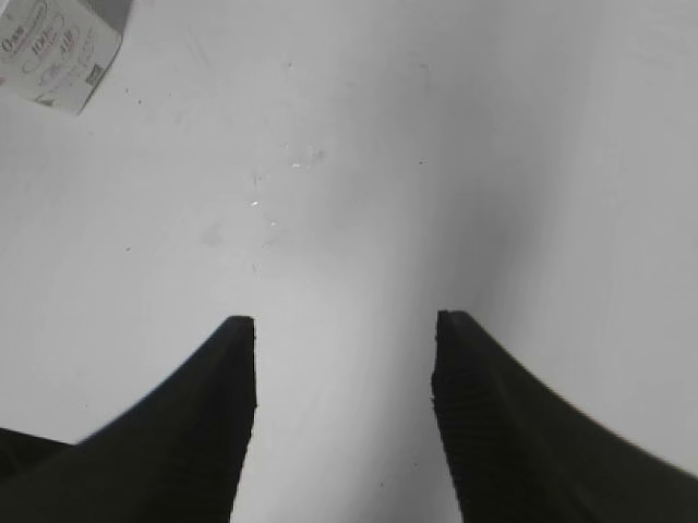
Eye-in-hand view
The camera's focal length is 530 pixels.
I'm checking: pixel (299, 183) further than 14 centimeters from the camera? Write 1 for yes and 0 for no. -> 1
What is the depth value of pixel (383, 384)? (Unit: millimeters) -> It's about 307 millimeters away.
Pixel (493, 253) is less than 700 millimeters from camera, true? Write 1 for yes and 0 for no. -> 1
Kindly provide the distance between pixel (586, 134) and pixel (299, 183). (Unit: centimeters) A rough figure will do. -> My estimate is 16 centimeters.
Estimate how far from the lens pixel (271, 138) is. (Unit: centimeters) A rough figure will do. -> I'd estimate 30 centimeters.
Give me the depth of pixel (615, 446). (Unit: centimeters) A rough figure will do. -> Around 7 centimeters.
